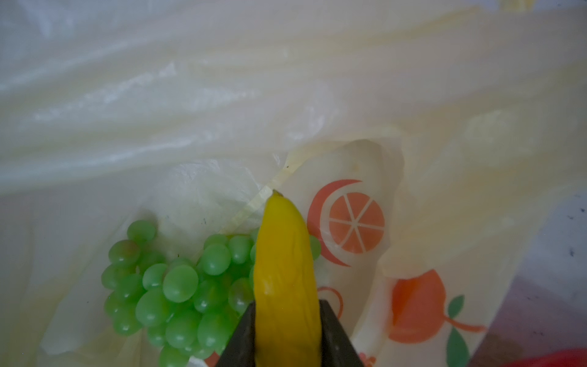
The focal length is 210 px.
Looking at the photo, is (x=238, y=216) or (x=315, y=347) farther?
(x=238, y=216)

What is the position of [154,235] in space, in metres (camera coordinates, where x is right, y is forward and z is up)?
(-0.109, 0.170, -0.031)

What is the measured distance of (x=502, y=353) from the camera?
0.511 ft

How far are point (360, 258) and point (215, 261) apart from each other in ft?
0.354

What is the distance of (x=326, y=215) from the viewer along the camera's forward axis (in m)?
0.164

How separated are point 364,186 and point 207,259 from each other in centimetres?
12.3

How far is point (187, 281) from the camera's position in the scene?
0.114m

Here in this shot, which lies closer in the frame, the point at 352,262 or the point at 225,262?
the point at 225,262

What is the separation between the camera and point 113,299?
0.442 ft

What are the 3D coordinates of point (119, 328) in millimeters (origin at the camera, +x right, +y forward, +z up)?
(-106, 129, -79)

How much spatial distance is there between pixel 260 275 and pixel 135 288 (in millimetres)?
114

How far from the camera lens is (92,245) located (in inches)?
6.91

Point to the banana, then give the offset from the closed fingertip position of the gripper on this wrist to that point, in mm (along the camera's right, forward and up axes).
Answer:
(286, 270), offset (1, -22, 26)

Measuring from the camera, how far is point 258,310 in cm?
7.3

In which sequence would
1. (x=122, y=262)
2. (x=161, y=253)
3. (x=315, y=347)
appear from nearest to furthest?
(x=315, y=347) → (x=122, y=262) → (x=161, y=253)

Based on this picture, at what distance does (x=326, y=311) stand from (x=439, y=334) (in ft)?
0.216

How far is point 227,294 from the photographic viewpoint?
0.412 ft

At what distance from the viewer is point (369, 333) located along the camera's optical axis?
11.9 centimetres
